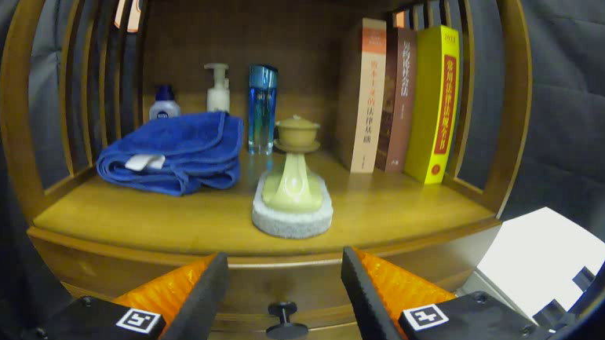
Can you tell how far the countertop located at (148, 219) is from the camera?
20.8 centimetres

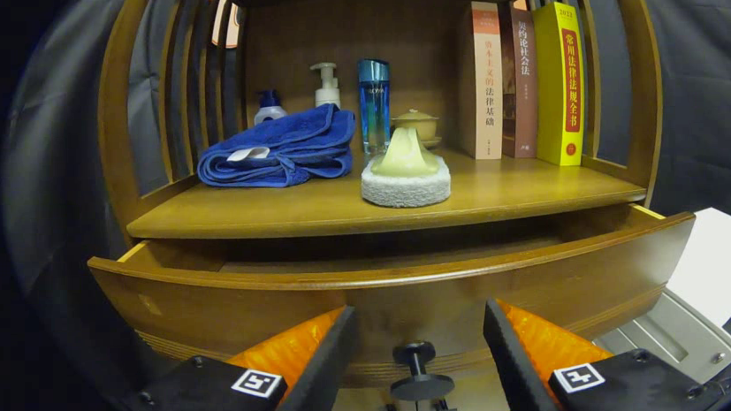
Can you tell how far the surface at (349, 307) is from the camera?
13.5 centimetres

